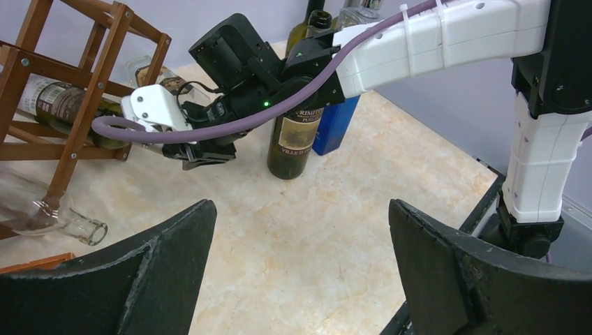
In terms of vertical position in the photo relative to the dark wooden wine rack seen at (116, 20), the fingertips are further down.
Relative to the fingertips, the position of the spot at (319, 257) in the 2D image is lower.
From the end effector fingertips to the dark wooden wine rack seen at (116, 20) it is 41.2 centimetres.
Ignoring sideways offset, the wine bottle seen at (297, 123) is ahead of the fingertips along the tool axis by 26.7 centimetres.
